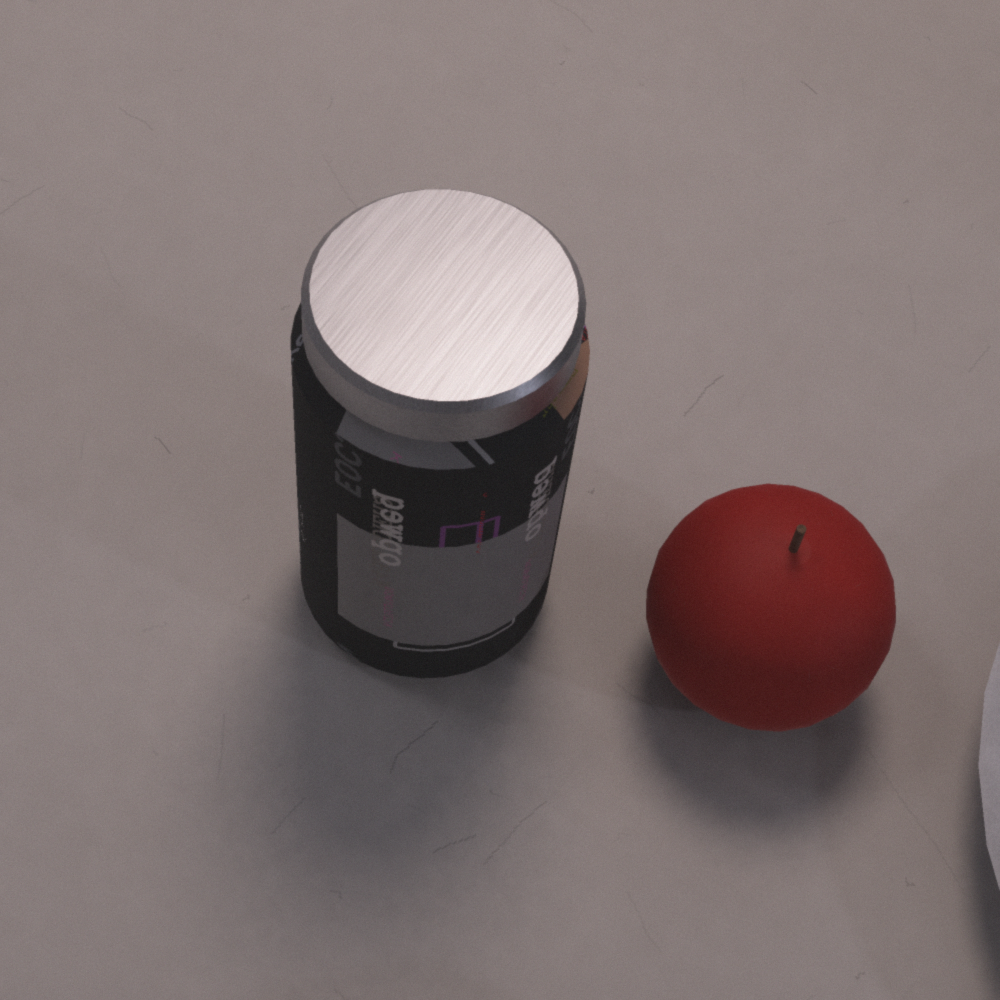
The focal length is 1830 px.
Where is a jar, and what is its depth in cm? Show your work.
Location: (434, 426)
Opposite edges: (295, 438), (577, 428)
Apparent size = √((577 - 295)² + (438 - 428)²) = 282 px
Real size ≈ 6.8 cm
Depth = focal length · real size / apparent size = 1830 · 6.8 / 282 = 44.1 cm
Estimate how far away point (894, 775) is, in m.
0.50
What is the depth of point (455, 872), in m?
0.48
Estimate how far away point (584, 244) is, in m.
0.60
